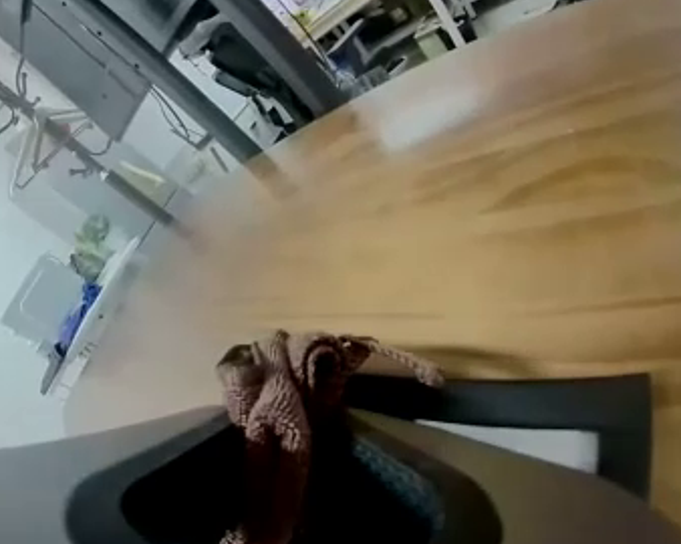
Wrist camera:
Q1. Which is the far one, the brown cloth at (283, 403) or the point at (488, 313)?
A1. The point at (488, 313).

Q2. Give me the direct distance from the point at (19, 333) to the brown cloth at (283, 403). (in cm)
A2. ~122.8 cm.

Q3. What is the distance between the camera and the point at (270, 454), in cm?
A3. ~9.2 cm.

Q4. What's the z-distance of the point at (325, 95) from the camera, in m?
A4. ~0.404 m.

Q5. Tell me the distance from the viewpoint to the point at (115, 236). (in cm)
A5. ~94.8 cm.

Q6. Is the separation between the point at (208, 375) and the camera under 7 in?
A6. No.

